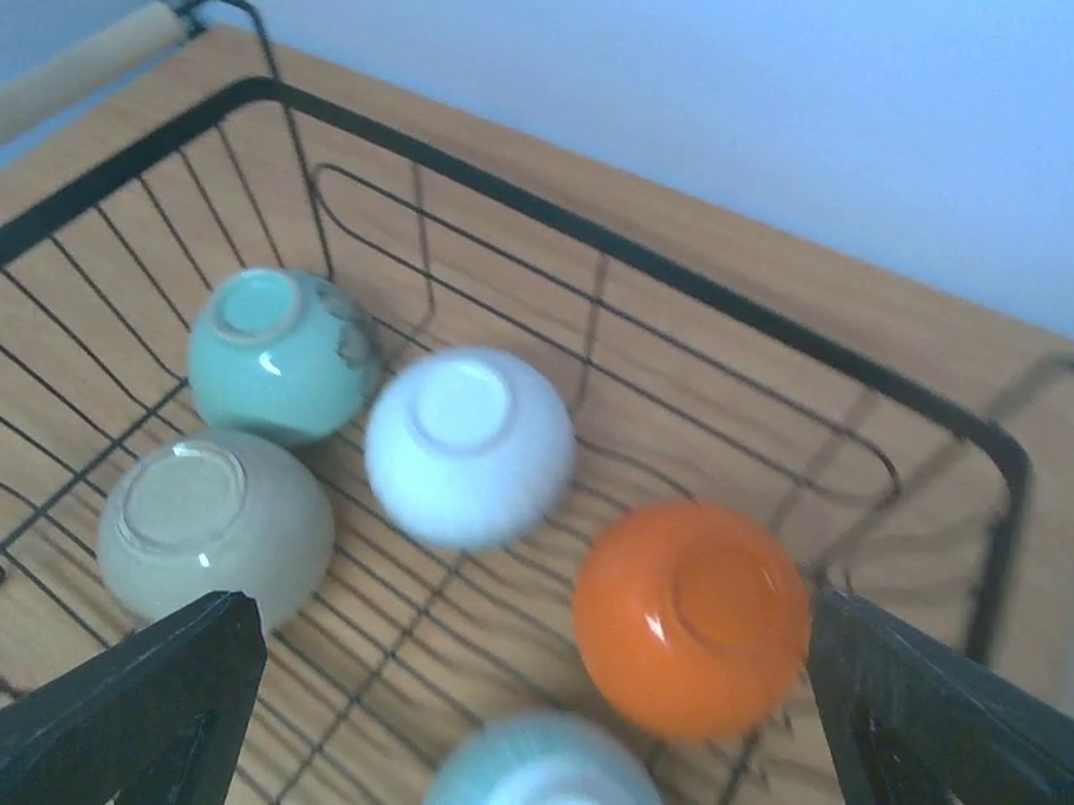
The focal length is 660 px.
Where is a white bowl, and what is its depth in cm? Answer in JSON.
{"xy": [467, 431], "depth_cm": 33.0}
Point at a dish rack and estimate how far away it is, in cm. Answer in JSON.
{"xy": [420, 644], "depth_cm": 35.6}
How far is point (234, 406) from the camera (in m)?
0.370
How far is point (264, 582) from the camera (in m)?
0.319
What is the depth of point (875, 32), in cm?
37.7
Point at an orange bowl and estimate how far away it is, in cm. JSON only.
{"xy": [692, 599], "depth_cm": 28.9}
